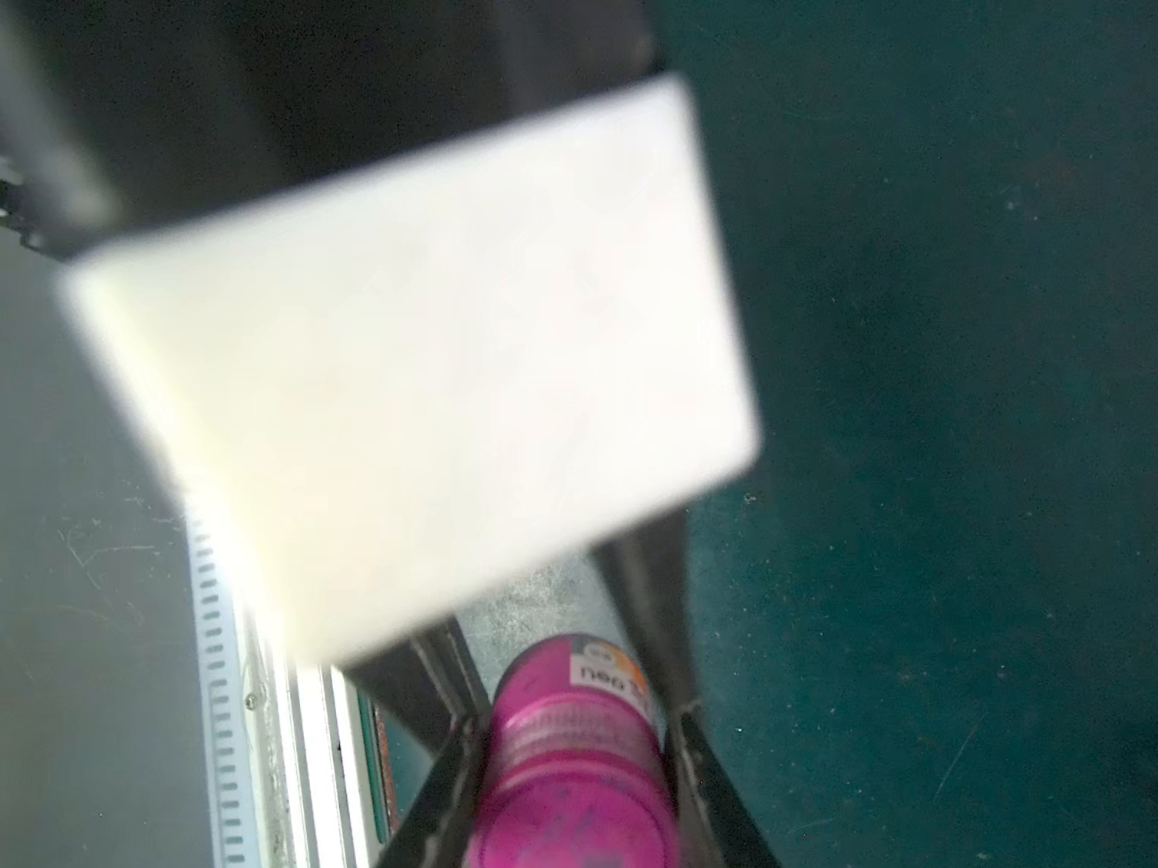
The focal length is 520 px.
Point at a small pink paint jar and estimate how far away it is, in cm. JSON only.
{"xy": [572, 849], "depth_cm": 7.6}
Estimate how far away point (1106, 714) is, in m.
0.220
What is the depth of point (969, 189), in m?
0.254
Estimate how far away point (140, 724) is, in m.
0.402
